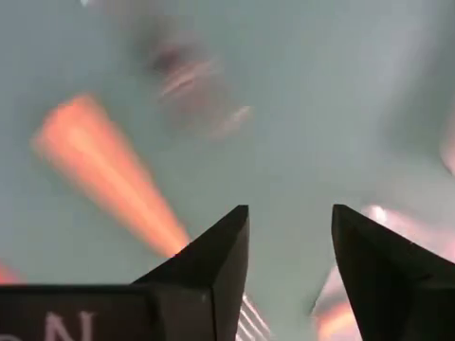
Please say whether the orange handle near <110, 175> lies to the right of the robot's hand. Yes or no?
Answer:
No.
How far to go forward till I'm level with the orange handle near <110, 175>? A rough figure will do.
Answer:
7 cm.
